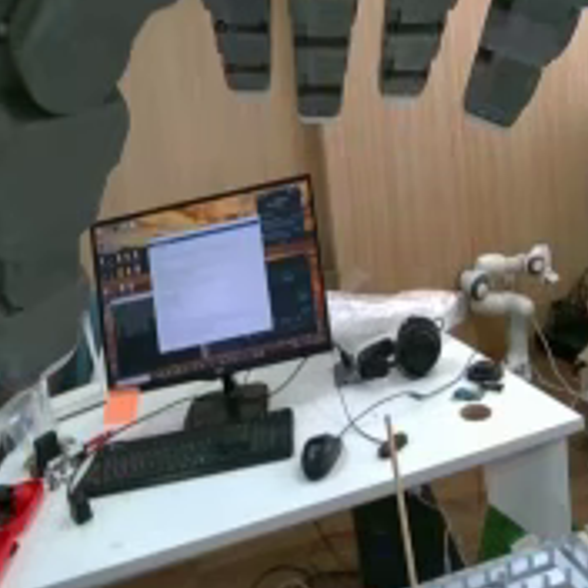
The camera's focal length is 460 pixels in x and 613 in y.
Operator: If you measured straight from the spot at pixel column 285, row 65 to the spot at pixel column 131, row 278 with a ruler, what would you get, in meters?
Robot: about 1.827 m
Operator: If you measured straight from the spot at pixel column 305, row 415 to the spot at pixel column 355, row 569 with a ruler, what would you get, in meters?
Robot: about 0.884 m
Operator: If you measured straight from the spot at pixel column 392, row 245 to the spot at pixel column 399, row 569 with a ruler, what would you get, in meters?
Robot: about 1.708 m
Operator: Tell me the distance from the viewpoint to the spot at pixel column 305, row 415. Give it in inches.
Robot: about 40.1 in
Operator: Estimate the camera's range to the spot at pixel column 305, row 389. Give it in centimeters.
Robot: about 114.2 cm
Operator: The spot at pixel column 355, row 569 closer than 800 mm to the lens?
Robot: nope
